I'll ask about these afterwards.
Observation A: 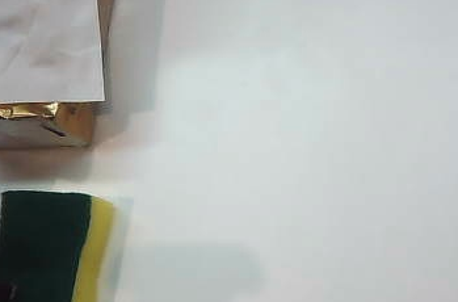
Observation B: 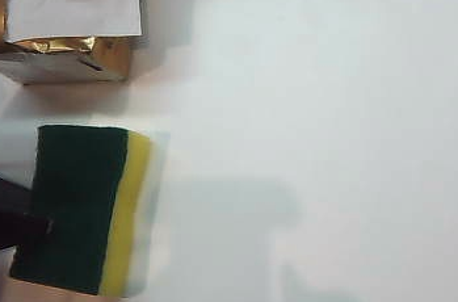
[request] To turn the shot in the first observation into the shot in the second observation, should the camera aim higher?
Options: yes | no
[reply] no
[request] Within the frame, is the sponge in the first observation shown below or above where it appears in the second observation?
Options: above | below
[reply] below
